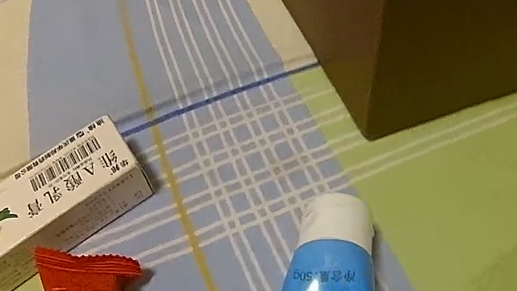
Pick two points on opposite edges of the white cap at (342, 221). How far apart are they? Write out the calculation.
Actual size ~ 2.5 cm
Edge pixels: (303, 217), (372, 225)
Apparent size = sqrt((372 - 303)**2 + (225 - 217)**2) = 69 px
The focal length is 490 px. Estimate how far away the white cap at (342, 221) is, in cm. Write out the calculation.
Distance from the camera = focal length * actual size / apparent size = 490 * 2.5 / 69 = 17.8 cm
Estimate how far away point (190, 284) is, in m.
0.199
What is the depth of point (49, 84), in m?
0.249
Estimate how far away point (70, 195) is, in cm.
19.0
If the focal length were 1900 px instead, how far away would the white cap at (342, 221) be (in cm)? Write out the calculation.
Distance from the camera = focal length * actual size / apparent size = 1900 * 2.5 / 69 = 68.8 cm
